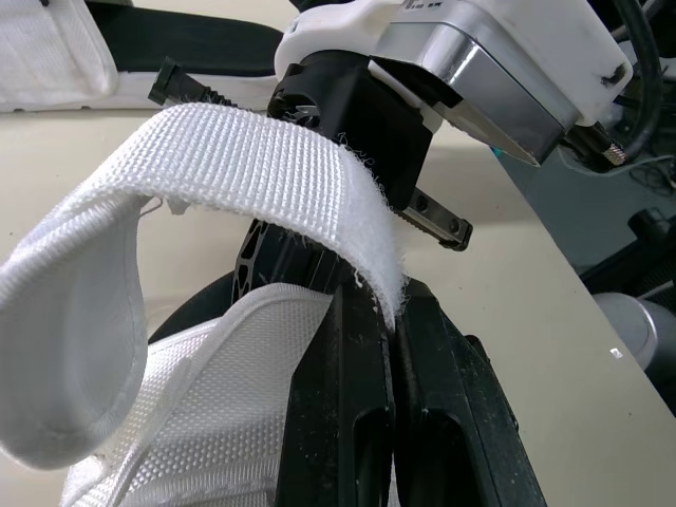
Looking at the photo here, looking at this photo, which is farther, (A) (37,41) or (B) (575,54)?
(A) (37,41)

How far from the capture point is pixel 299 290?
106mm

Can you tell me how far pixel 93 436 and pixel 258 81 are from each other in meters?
0.223

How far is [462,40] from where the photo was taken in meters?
0.084

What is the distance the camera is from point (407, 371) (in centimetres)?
6.4

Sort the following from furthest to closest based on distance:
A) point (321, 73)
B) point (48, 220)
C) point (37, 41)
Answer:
point (37, 41)
point (321, 73)
point (48, 220)

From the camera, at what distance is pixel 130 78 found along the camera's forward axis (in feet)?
0.773

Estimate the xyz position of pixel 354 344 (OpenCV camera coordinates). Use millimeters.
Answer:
(2, 14, 66)

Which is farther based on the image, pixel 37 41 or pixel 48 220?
pixel 37 41

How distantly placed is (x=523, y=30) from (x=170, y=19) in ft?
0.895

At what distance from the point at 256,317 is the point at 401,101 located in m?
0.078

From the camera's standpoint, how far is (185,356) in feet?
0.317

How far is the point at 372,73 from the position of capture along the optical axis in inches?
4.81

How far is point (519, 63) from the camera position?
84 mm

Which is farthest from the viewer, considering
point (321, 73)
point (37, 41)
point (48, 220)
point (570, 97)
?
point (37, 41)

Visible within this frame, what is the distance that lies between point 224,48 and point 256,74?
0.034 meters

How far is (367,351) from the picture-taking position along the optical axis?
65 millimetres

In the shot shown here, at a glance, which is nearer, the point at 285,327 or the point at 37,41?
the point at 285,327

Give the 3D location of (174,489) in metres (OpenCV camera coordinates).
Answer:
(-0.032, 0.046, 0.081)

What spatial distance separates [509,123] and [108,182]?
0.076 m

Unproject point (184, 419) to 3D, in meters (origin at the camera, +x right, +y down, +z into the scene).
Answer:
(-0.033, 0.035, 0.087)

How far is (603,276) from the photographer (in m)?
0.661

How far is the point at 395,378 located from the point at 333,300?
0.066 ft
